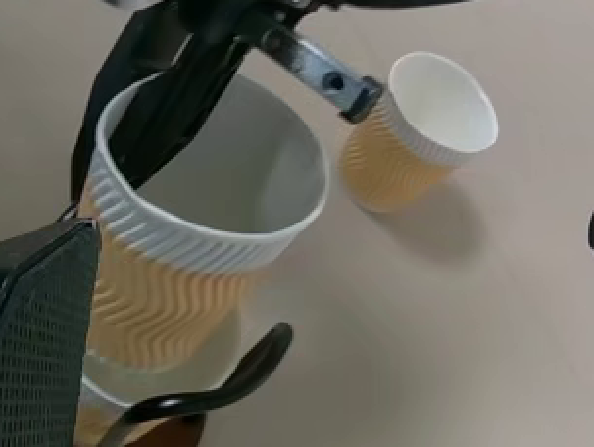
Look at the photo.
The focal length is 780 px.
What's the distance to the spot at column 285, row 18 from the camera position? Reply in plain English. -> The z-distance from the camera to the spot at column 285, row 18 is 20.5cm.
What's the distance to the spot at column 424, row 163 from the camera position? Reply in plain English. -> The z-distance from the camera to the spot at column 424, row 163 is 45.1cm.
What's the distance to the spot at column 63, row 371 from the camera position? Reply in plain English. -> The z-distance from the camera to the spot at column 63, row 371 is 9.1cm.
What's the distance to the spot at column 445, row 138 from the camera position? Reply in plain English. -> The z-distance from the camera to the spot at column 445, row 138 is 45.7cm.
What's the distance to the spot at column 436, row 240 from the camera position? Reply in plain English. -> The z-distance from the camera to the spot at column 436, row 240 is 49.1cm.
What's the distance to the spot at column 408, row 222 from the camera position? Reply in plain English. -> The z-distance from the camera to the spot at column 408, row 222 is 48.6cm.
